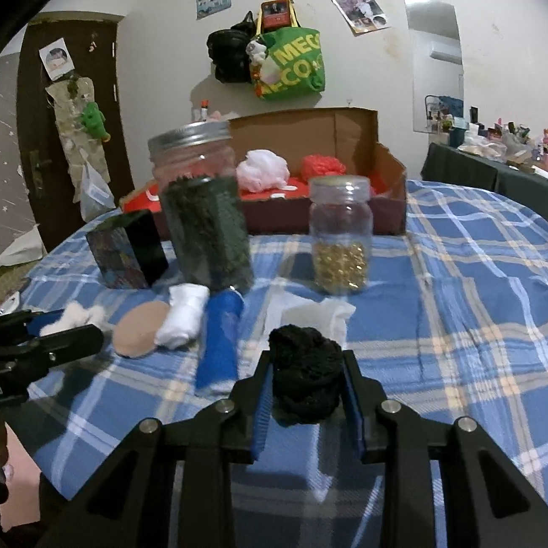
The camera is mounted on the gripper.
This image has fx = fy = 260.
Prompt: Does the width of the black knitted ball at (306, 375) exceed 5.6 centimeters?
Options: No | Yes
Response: No

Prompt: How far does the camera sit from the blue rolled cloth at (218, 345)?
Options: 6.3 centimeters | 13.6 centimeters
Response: 13.6 centimeters

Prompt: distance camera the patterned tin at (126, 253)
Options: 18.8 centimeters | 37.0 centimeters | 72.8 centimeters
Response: 18.8 centimeters

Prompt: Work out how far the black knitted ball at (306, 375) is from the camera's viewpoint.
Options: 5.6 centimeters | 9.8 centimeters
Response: 9.8 centimeters

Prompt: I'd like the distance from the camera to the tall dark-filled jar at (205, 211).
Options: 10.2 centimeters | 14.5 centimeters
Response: 14.5 centimeters

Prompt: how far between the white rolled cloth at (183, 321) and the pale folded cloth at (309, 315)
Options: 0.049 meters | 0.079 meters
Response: 0.079 meters

